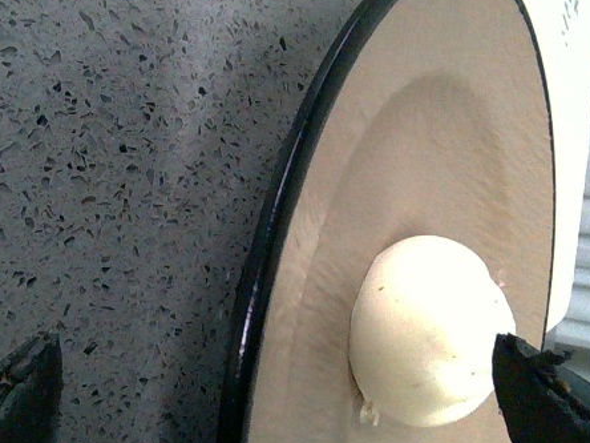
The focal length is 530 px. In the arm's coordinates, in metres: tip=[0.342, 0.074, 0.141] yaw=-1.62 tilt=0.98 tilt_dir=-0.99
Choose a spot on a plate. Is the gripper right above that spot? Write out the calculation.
Plate: pixel (318, 343)
Where the gripper would land: (127, 323)
Gap right in the picture ≈ 0.050 m
Gap up in the picture ≈ -0.010 m
Picture right, in the arm's axes = (cos(yaw), sin(yaw)) = (cos(-1.62), sin(-1.62)) = (-0.049, -0.999)
Picture up, in the arm's axes = (-sin(yaw), cos(yaw)) = (0.999, -0.049)
Move = gap right × picture right + gap up × picture up = 0.050 × (-0.049, -0.999) + (-0.010) × (0.999, -0.049) = (-0.012, -0.049) m
New position = tip + move = (0.342, 0.074) + (-0.012, -0.049) = (0.330, 0.025) m
Distance to move = √((-0.012)² + (-0.049)²) = 0.050 m
Lined up (within 0.02 m)? 0.050 ≥ 0.02, so no
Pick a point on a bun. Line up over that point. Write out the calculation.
Bun: pixel (425, 333)
Where the gripper would land: (127, 323)
Gap right in the picture ≈ 0.061 m
Gap up in the picture ≈ -0.005 m
Picture right, in the arm's axes = (cos(yaw), sin(yaw)) = (cos(-1.62), sin(-1.62)) = (-0.049, -0.999)
Picture up, in the arm's axes = (-sin(yaw), cos(yaw)) = (0.999, -0.049)
Move = gap right × picture right + gap up × picture up = 0.061 × (-0.049, -0.999) + (-0.005) × (0.999, -0.049) = (-0.008, -0.061) m
New position = tip + move = (0.342, 0.074) + (-0.008, -0.061) = (0.334, 0.013) m
Distance to move = √((-0.008)² + (-0.061)²) = 0.062 m
Lined up before the move (within 0.02 m)? 0.062 ≥ 0.02, so no
